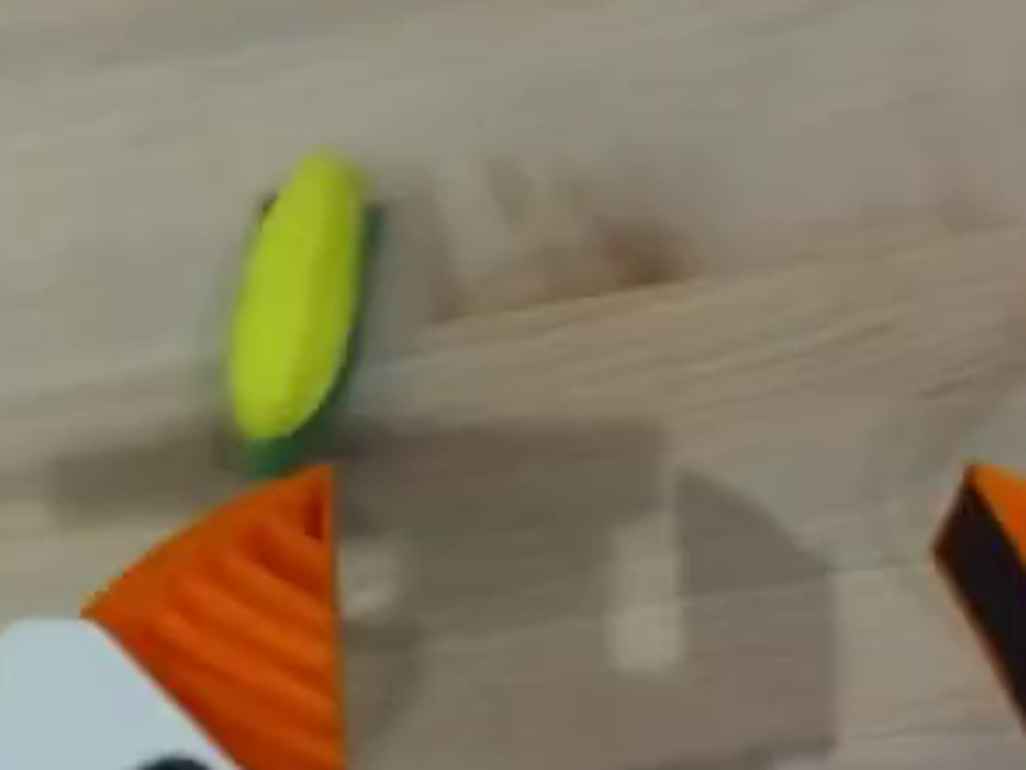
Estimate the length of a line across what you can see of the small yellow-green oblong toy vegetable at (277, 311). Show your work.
True size: about 3.7 cm
Endpoints: (231, 302), (361, 328)
Size in the image = sqrt((361 - 231)^2 + (328 - 302)^2) = 133 px
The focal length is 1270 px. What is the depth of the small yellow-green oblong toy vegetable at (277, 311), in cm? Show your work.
Depth = focal length * true size / size in the image = 1270 * 3.7 / 133 = 35.3 cm
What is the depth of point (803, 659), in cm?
36.8
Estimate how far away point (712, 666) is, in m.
0.367
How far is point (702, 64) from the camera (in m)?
0.395
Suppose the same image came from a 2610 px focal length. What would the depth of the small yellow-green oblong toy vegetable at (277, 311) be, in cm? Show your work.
Depth = focal length * true size / size in the image = 2610 * 3.7 / 133 = 72.6 cm
